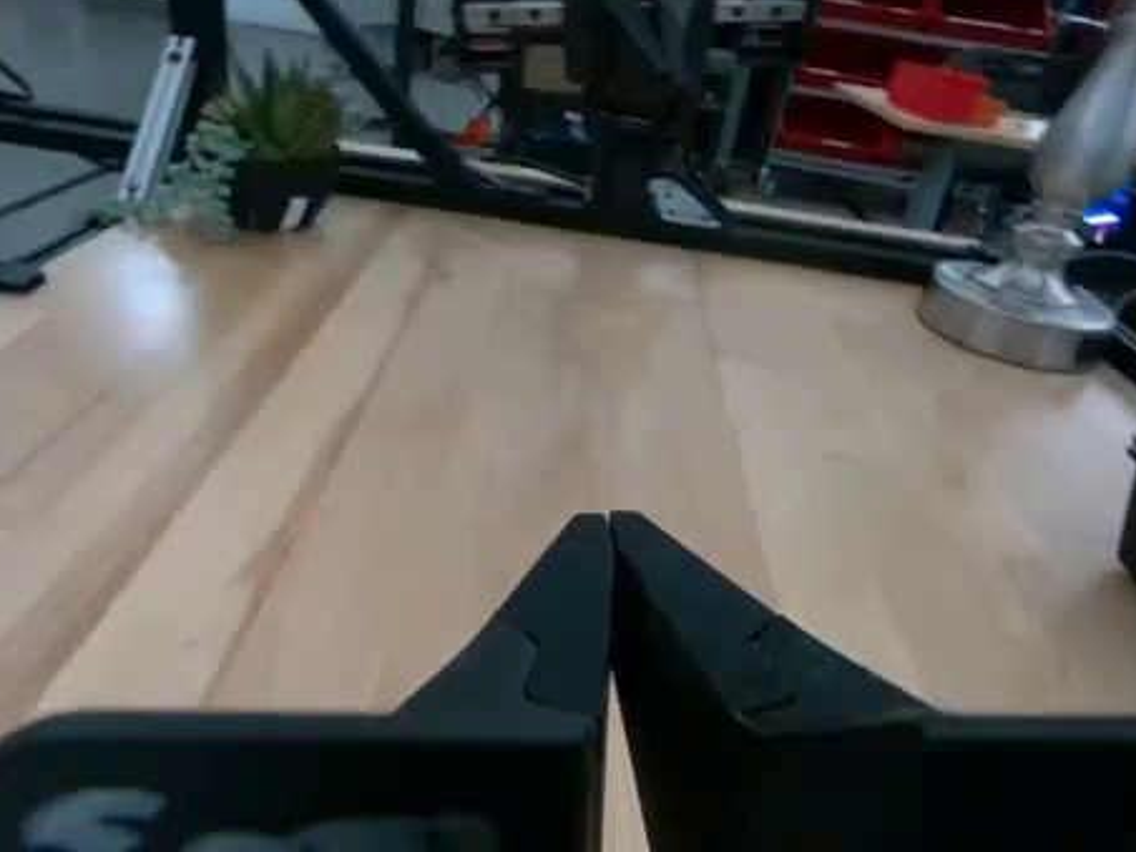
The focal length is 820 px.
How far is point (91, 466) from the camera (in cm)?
33.4
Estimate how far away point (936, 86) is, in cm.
220.1
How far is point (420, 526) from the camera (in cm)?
32.8
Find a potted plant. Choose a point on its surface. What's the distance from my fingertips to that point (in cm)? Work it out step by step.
Where the fingertips would meet: at (601, 543), depth ~ 10.9 cm
Potted plant: at (250, 182), depth ~ 55.8 cm
Forward = object depth - fingertip depth = 55.8 - 10.9 = 44.9 cm
Right of the fingertips ~ -19.7 cm
Down from the fingertips ~ -17.1 cm
Total distance = sqrt(forward**2 + right**2 + down**2) = sqrt(44.9**2 + (-19.7)**2 + (-17.1)**2) = 51.9 cm
